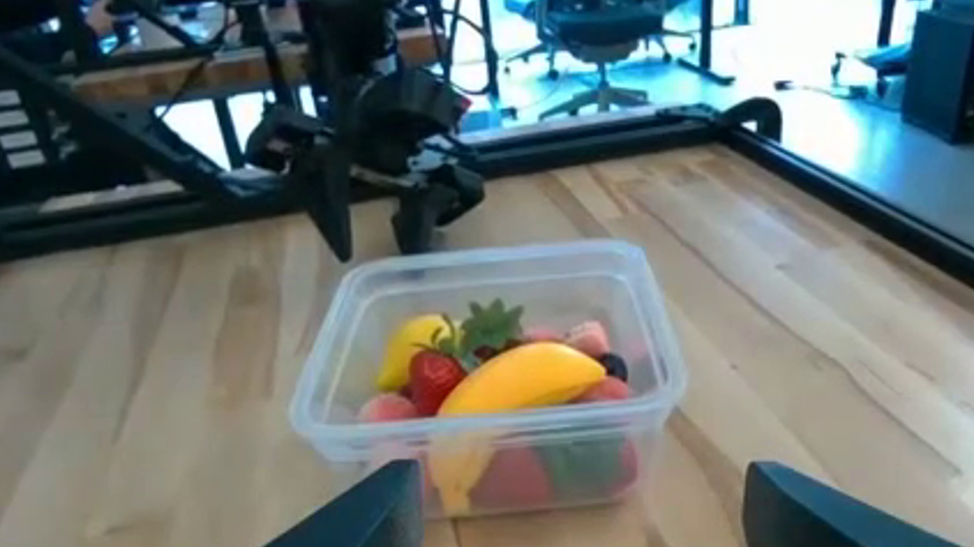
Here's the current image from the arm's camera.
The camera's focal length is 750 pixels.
Which has the larger depth value, the lemon seen at [425, 328] or the red strawberry seen at [513, 485]? the lemon
Straight-line distance, the red strawberry seen at [513, 485] to the lemon seen at [425, 328]? 12.5 cm
How wide should I open the fingers to get around the red strawberry seen at [513, 485]? 2.9 cm
